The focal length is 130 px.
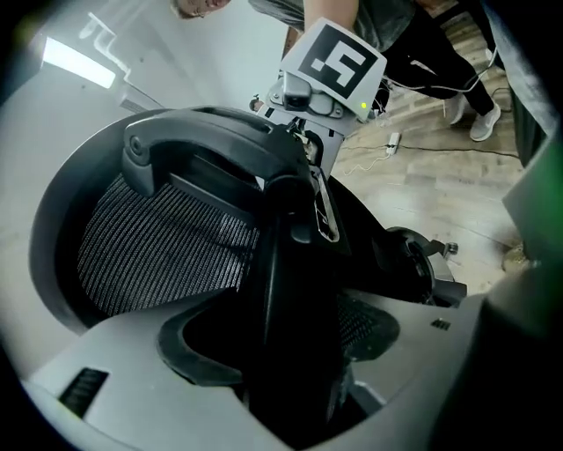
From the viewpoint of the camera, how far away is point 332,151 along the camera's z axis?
0.16m

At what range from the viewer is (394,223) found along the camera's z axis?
123.5cm
